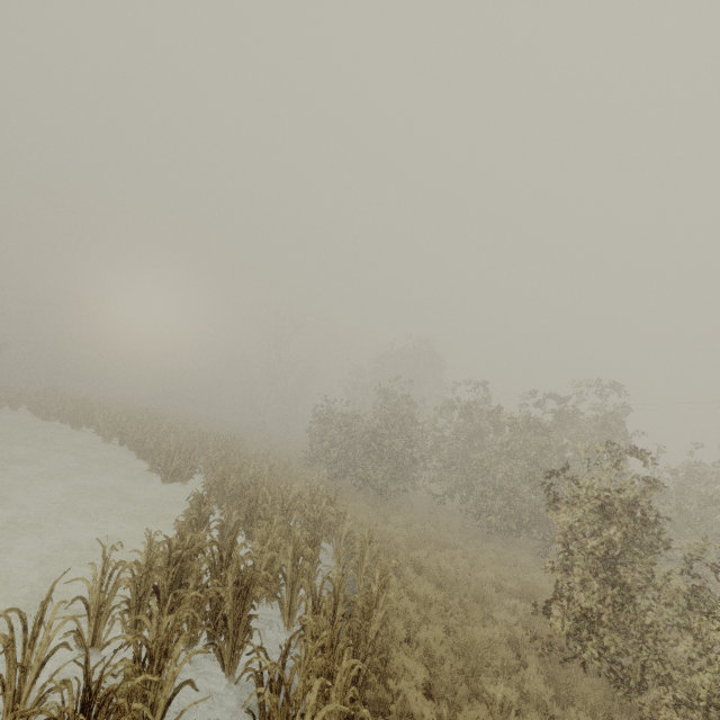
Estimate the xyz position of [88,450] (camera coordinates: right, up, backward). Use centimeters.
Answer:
(-1516, -505, -2009)

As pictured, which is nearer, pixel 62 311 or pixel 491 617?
pixel 491 617

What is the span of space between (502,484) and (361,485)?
6.76m

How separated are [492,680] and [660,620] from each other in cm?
293

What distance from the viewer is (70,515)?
11.4 metres

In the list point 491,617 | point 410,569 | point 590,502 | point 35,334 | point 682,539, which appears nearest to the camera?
point 590,502

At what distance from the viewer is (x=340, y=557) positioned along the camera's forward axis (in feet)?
25.4

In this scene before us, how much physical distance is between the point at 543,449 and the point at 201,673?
12.7 meters

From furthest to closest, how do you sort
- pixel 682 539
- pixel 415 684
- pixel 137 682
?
pixel 682 539, pixel 415 684, pixel 137 682

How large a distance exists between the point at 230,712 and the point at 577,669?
6.41 metres

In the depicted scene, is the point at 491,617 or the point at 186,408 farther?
the point at 186,408

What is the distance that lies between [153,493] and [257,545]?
9.64 m

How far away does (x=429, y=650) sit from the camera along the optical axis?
661 centimetres

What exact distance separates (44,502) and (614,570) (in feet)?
53.3

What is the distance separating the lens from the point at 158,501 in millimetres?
14062

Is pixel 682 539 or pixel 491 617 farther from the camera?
pixel 682 539

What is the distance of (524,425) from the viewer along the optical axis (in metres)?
14.7

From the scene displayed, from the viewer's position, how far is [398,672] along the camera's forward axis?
5594 mm

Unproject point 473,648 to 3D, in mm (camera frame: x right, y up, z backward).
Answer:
(2043, -5213, -6504)

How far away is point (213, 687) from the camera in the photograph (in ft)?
17.8

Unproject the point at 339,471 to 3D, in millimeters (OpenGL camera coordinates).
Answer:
(-1169, -6287, -20219)
